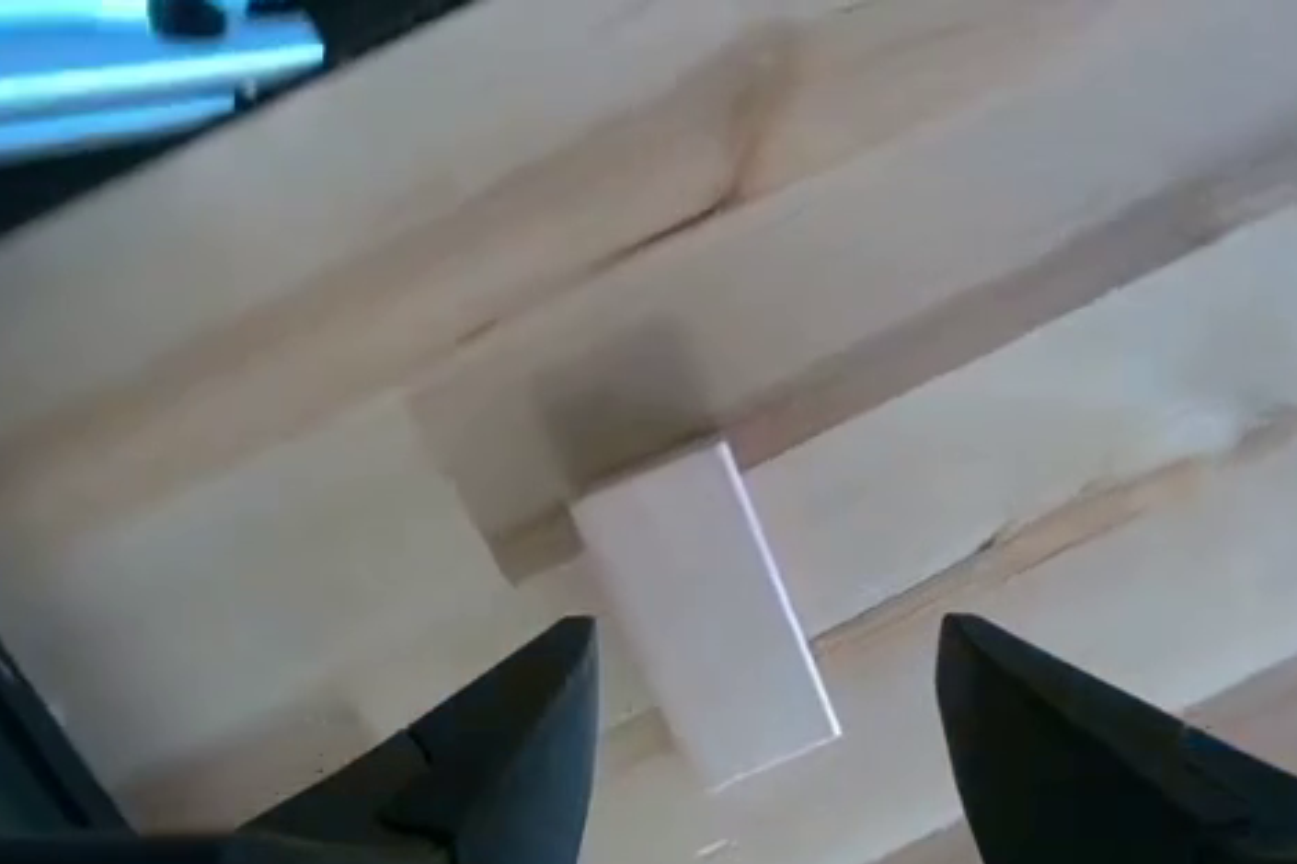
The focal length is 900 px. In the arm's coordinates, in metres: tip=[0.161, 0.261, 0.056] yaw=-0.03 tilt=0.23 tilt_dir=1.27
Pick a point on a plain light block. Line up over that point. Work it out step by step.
Plain light block: pixel (705, 641)
Where the gripper would land: (736, 559)
Error right in the picture ≈ -0.006 m
Error up in the picture ≈ -0.015 m
Picture right, in the arm's axes = (cos(yaw), sin(yaw)) = (cos(-0.03), sin(-0.03)) = (1.000, -0.030)
Picture up, in the arm's axes = (-sin(yaw), cos(yaw)) = (0.030, 1.000)
Move = error right × picture right + error up × picture up = -0.006 × (1.000, -0.030) + (-0.015) × (0.030, 1.000) = (-0.006, -0.015) m
Target = tip + move = (0.161, 0.261) + (-0.006, -0.015) = (0.155, 0.246) m
Length of the move = √((-0.006)² + (-0.015)²) = 0.016 m
Lined up before the move (within 0.02 m)? 0.016 < 0.02, so yes
